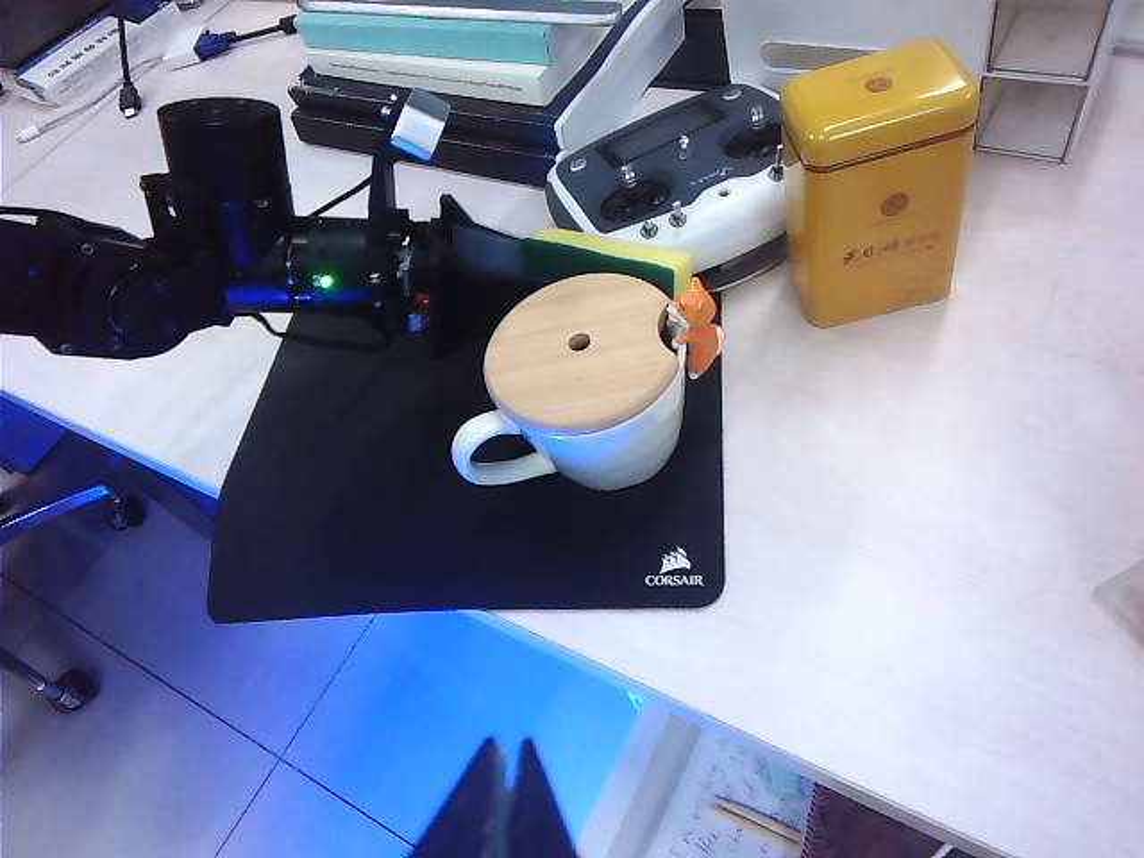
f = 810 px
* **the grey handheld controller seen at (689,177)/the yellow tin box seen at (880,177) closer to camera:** The yellow tin box
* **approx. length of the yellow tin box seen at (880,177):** 14 cm
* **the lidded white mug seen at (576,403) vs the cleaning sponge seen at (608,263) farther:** The cleaning sponge
